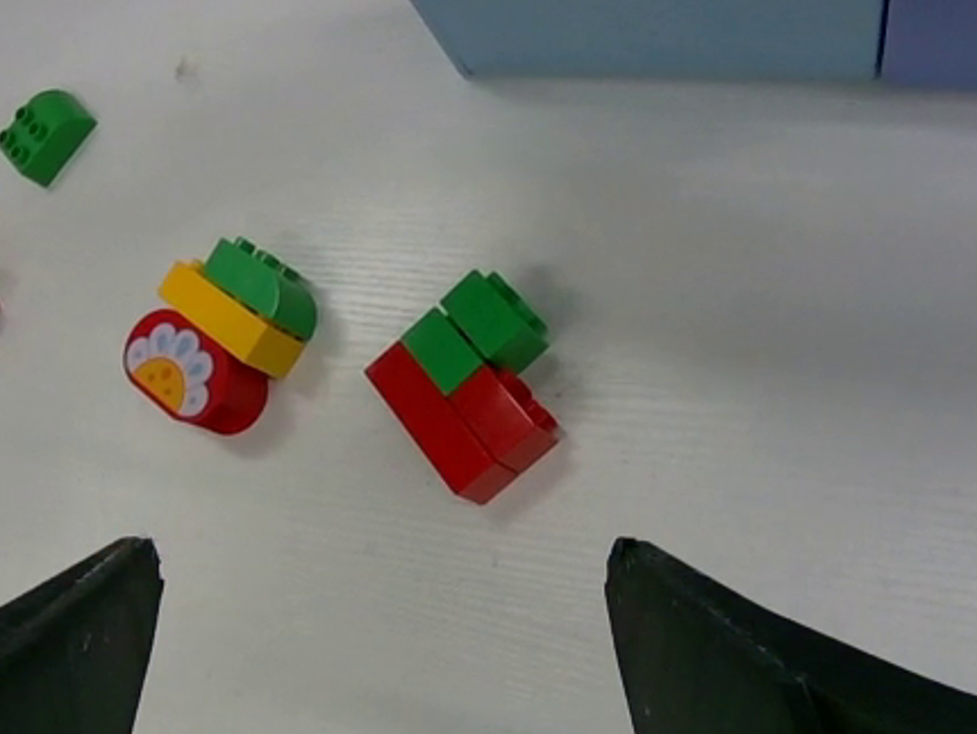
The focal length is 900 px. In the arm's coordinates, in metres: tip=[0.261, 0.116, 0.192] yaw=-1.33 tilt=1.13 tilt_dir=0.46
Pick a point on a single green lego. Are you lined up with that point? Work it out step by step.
Single green lego: pixel (48, 132)
Spot straight below the gripper: (616, 601)
Gap right in the picture ≈ -0.280 m
Gap up in the picture ≈ 0.249 m
Picture right, in the arm's axes = (cos(yaw), sin(yaw)) = (cos(-1.33), sin(-1.33)) = (0.238, -0.971)
Picture up, in the arm's axes = (-sin(yaw), cos(yaw)) = (0.971, 0.238)
Move = gap right × picture right + gap up × picture up = -0.280 × (0.238, -0.971) + 0.249 × (0.971, 0.238) = (0.175, 0.331) m
New position = tip + move = (0.261, 0.116) + (0.175, 0.331) = (0.436, 0.447) m
Length of the move = √(0.175² + 0.331²) = 0.374 m
Lined up (within 0.02 m)? 0.374 ≥ 0.02, so no
